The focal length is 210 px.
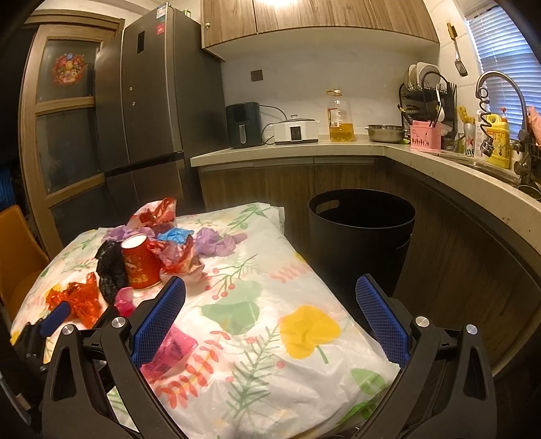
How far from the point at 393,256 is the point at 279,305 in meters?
0.212

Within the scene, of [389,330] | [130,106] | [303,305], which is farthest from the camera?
[130,106]

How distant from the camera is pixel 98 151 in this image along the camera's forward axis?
3.537 feet

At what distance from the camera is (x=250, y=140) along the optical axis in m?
1.241

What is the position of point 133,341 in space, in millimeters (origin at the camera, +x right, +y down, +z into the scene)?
(-53, 47, 58)

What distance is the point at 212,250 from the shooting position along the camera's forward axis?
0.393m

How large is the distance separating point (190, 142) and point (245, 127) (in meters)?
0.359

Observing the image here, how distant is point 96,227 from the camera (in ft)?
3.624

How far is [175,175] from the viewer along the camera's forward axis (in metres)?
0.970

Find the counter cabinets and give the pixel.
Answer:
[450, 243]

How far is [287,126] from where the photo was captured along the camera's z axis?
110.3cm

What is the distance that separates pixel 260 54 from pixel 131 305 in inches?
66.27

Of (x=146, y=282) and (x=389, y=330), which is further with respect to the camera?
(x=146, y=282)

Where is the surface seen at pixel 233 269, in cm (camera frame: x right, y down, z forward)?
(-6.3, 8.5, 35.5)

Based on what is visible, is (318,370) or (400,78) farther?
(400,78)

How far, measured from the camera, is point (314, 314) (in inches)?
9.91

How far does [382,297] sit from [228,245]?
356 millimetres

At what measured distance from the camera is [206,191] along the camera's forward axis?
1.121 metres
